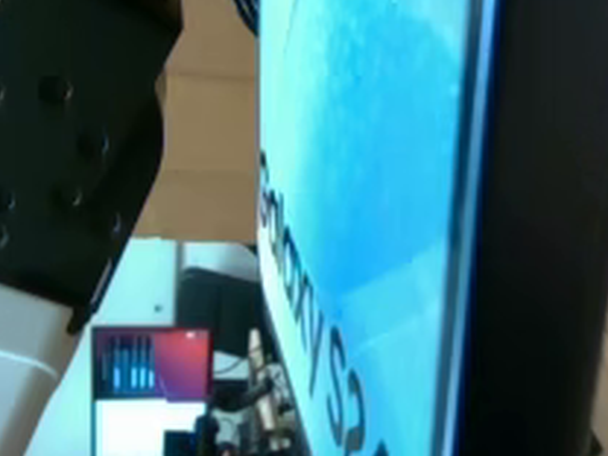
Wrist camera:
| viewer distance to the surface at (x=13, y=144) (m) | 0.220 |
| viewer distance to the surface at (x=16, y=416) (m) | 0.246 |
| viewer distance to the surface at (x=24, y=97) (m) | 0.217 |
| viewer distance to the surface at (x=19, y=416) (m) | 0.246 |
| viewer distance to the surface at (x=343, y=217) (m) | 0.072 |
